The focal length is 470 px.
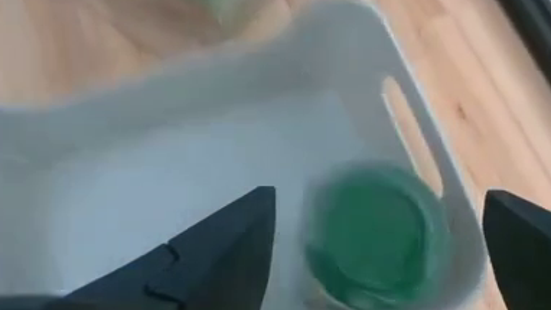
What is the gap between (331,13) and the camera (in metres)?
0.201

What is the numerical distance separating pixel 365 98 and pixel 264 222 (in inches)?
5.89

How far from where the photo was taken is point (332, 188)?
0.467 ft

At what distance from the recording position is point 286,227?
0.807ft

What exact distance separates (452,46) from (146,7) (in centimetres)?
18.8

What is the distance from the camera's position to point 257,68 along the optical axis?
233 millimetres

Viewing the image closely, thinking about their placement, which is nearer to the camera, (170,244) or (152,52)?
(170,244)

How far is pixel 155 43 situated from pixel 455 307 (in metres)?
0.212

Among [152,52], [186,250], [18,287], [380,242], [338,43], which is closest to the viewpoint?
[186,250]

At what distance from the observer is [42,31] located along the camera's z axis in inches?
11.05

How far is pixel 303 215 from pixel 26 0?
0.201 metres

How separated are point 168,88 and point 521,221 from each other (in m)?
0.178

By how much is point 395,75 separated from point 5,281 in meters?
0.205

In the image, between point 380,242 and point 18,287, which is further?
point 18,287

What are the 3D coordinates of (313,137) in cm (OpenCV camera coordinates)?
(2.2, -1.0, 26.0)

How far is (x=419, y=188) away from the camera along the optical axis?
0.142m

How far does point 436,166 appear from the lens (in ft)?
0.648

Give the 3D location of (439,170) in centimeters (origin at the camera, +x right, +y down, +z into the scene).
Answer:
(6.7, 0.7, 18.5)

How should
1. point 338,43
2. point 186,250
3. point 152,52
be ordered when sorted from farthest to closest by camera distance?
1. point 152,52
2. point 338,43
3. point 186,250

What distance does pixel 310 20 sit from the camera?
0.667 ft

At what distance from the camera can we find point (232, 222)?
0.284ft

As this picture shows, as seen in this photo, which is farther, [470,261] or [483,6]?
[483,6]

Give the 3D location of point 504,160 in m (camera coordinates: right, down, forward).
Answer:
(0.134, 0.004, 0.259)
